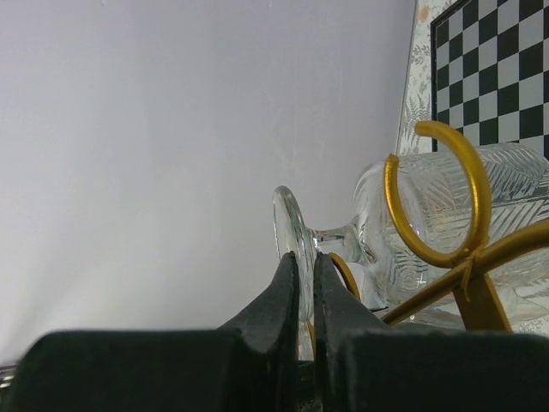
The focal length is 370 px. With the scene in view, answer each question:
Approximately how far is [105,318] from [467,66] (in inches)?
37.02

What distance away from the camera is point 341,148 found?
0.865 m

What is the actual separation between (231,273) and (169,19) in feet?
1.879

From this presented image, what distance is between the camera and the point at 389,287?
0.164m

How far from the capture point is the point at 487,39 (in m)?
0.480

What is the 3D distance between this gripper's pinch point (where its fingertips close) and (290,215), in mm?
22

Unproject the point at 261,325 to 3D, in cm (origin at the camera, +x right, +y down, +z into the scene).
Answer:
(-0.3, 2.4, 7.5)

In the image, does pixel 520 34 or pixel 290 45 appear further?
pixel 290 45

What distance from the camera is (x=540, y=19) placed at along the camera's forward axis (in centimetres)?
39.3

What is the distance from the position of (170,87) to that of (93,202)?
0.980 ft

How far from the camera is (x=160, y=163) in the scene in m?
0.825

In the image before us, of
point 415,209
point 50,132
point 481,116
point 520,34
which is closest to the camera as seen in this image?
point 415,209

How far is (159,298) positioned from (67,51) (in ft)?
1.856

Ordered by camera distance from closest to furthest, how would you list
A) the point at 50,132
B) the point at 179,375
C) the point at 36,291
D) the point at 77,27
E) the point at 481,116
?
the point at 179,375 < the point at 481,116 < the point at 77,27 < the point at 50,132 < the point at 36,291

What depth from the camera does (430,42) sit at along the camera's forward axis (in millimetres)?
652

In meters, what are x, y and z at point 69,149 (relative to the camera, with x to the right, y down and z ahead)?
(-0.412, -0.114, 0.793)

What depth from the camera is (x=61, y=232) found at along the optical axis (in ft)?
2.788

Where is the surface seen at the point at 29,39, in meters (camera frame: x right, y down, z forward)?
(-0.444, -0.303, 0.721)

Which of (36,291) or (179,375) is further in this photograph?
(36,291)

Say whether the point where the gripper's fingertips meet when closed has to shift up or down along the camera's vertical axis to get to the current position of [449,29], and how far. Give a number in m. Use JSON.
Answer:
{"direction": "up", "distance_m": 0.298}

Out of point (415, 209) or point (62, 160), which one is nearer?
point (415, 209)

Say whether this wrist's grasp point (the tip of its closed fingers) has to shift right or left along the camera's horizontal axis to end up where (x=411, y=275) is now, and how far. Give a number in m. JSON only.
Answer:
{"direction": "right", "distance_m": 0.048}

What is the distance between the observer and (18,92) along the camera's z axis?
0.748 m

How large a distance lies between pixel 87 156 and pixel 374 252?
2.542 ft

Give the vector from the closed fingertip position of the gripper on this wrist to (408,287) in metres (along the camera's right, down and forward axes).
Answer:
(0.047, 0.016, 0.013)

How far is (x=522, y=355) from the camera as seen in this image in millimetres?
30

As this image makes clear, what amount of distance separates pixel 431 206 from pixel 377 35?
2.453 feet
